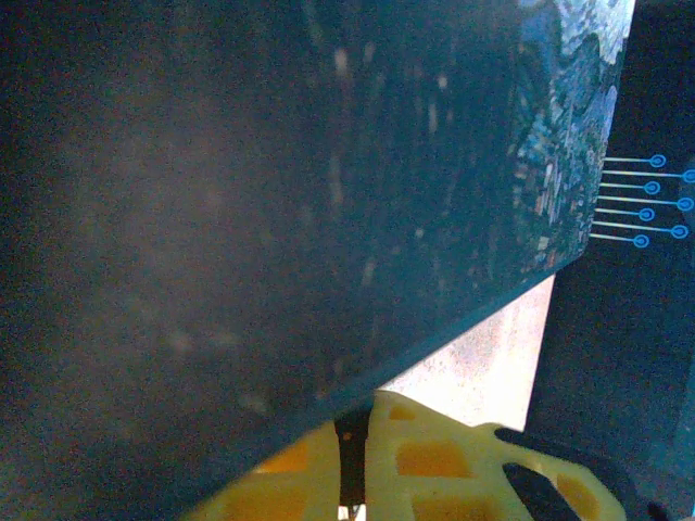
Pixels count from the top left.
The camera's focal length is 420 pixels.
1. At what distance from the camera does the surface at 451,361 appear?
The estimated depth of the surface at 451,361 from the camera is 273 mm.
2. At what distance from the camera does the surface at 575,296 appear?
The estimated depth of the surface at 575,296 from the camera is 610 mm.
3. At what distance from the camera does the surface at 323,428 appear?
The estimated depth of the surface at 323,428 from the camera is 71 mm.
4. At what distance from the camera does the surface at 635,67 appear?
The estimated depth of the surface at 635,67 from the camera is 591 mm.
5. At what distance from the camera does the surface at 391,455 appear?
The estimated depth of the surface at 391,455 from the camera is 67 mm.
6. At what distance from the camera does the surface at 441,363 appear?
The estimated depth of the surface at 441,363 from the camera is 260 mm.
